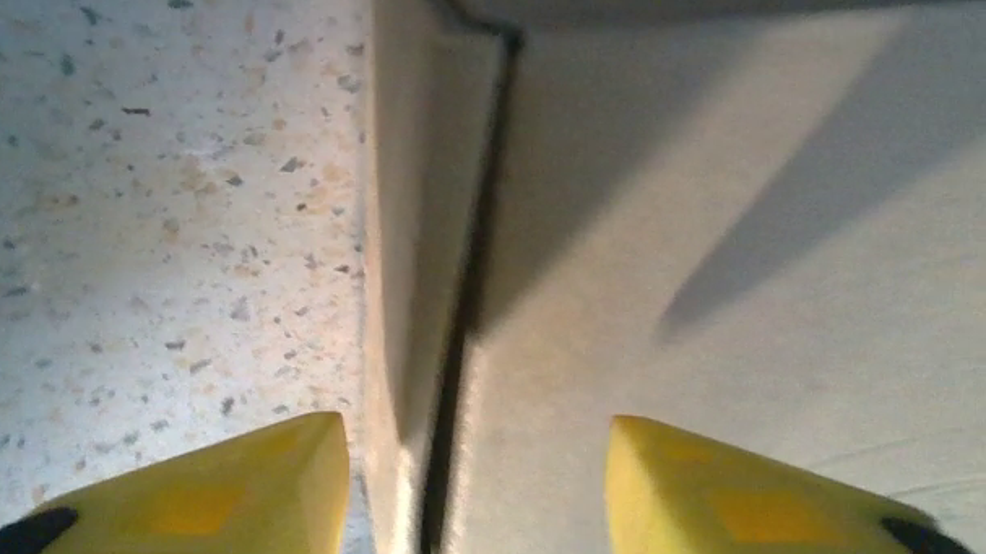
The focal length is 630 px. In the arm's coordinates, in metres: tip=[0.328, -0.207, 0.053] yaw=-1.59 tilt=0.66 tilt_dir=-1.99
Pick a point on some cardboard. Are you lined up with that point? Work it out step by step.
Cardboard: pixel (726, 234)
Going straight down, the gripper lands at: (461, 432)
Error right in the image ≈ 0.035 m
Error up in the image ≈ 0.030 m
Image right, in the arm's axes = (cos(yaw), sin(yaw)) = (cos(-1.59), sin(-1.59)) = (-0.019, -1.000)
Image up, in the arm's axes = (-sin(yaw), cos(yaw)) = (1.000, -0.019)
Move = error right · image right + error up · image up = 0.035 · (-0.019, -1.000) + 0.030 · (1.000, -0.019) = (0.029, -0.036) m
Target = tip + move = (0.328, -0.207) + (0.029, -0.036) = (0.357, -0.243) m
Distance to move = √(0.029² + (-0.036)²) = 0.046 m
Lined up (within 0.02 m)? 0.046 ≥ 0.02, so no
